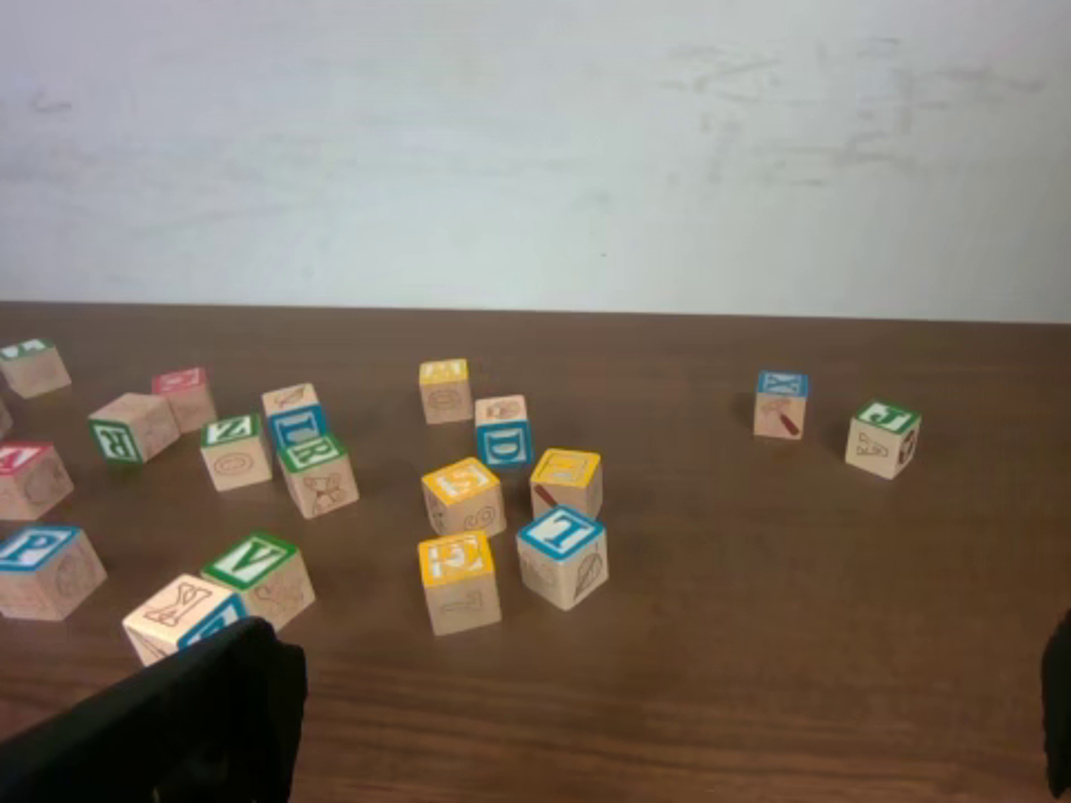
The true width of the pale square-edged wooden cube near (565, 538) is 4.6 cm.
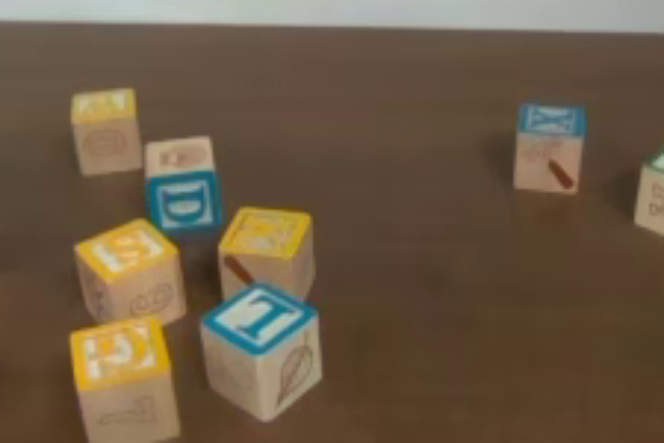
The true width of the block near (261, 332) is 4.6 cm.
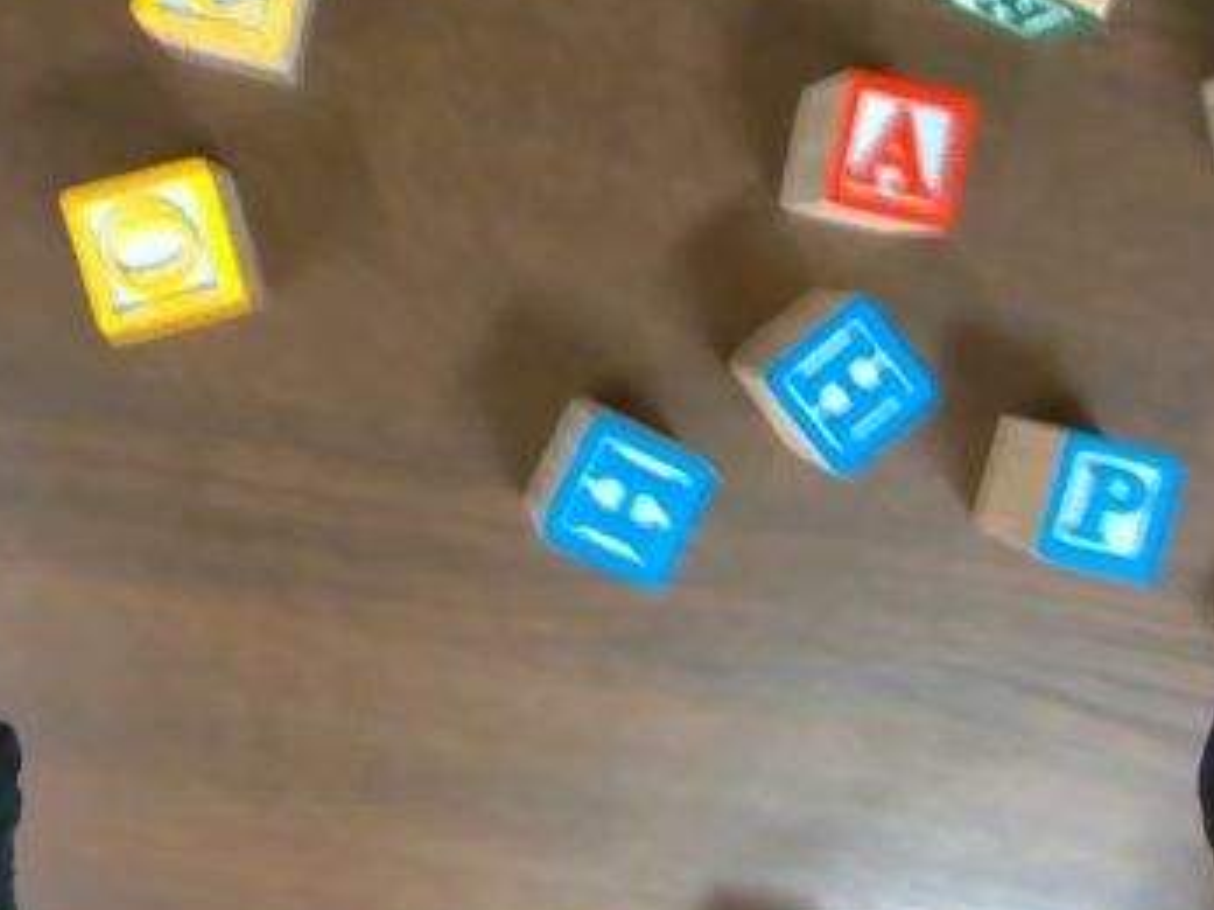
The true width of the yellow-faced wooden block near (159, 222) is 3.3 cm.
